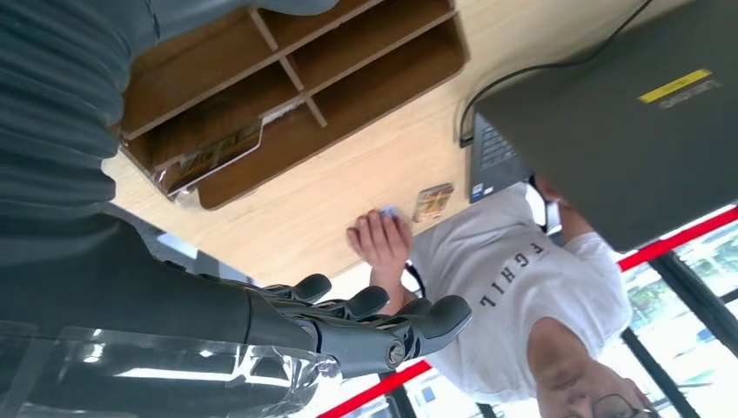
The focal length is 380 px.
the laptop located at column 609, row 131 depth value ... 39.4 centimeters
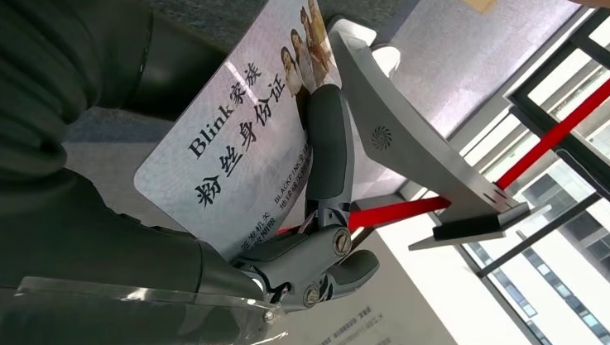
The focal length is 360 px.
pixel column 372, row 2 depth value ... 149.5 centimeters
